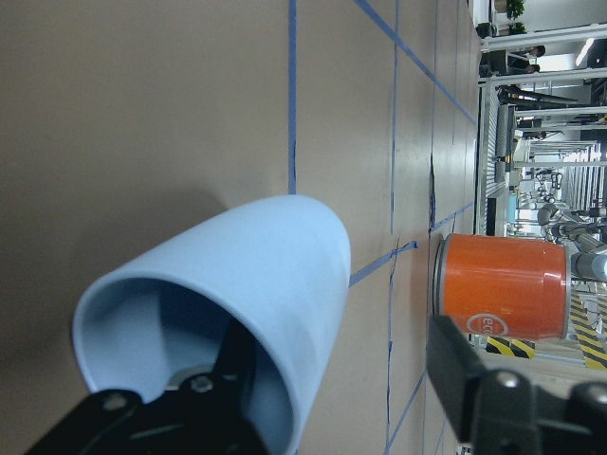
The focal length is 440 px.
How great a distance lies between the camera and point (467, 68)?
3.413 ft

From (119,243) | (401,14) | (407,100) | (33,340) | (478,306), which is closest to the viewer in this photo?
(33,340)

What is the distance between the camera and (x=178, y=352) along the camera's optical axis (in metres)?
0.185

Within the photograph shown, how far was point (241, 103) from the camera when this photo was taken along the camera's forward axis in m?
0.225

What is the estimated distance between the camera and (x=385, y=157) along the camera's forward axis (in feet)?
1.524

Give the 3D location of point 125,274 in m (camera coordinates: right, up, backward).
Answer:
(-0.052, -0.014, -0.125)

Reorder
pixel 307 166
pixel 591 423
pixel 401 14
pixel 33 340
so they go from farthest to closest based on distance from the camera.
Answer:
pixel 401 14 > pixel 307 166 > pixel 33 340 > pixel 591 423

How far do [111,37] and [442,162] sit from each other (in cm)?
70.6

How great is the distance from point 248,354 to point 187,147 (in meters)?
0.101

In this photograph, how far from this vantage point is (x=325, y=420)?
1.166ft

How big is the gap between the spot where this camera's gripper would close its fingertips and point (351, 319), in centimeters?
24.1

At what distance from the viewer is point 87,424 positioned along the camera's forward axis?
92 millimetres

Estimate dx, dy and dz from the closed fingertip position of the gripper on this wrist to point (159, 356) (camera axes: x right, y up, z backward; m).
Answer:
(-0.072, -0.014, -0.017)

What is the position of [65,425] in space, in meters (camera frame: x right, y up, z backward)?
(-0.051, -0.042, -0.092)

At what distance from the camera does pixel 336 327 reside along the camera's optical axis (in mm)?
171

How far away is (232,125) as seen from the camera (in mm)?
219

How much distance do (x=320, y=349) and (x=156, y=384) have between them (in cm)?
7.5

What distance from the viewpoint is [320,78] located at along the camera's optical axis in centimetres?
30.8

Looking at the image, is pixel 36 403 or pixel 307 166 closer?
pixel 36 403

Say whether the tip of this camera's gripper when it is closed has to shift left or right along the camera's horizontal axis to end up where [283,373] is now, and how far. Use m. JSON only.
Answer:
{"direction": "left", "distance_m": 0.019}

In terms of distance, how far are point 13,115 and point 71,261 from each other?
0.048 metres

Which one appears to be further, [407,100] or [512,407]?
[407,100]

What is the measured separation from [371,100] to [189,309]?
0.290 metres

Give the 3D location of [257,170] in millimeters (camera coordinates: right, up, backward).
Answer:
(-29, 30, -242)

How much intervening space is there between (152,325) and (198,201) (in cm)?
5.8

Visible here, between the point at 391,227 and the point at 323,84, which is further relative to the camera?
the point at 391,227

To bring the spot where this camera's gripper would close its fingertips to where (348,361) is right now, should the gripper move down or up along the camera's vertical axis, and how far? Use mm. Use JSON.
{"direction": "down", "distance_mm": 83}
